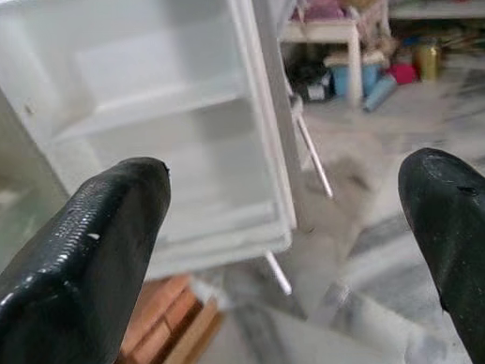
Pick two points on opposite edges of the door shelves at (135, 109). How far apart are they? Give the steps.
Actual size: about 29.5 cm
Edge pixels: (68, 126), (244, 84)
Apparent size = sqrt((244 - 68)^2 + (126 - 84)^2) = 181 px
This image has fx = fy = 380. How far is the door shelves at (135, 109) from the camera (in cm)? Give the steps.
Distance from the camera = focal length * actual size / apparent size = 380 * 29.5 / 181 = 61.9 cm
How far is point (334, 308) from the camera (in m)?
0.958
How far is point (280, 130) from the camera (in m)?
0.689
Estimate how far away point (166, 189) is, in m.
0.100
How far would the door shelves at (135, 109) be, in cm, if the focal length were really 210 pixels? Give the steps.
Distance from the camera = focal length * actual size / apparent size = 210 * 29.5 / 181 = 34.2 cm
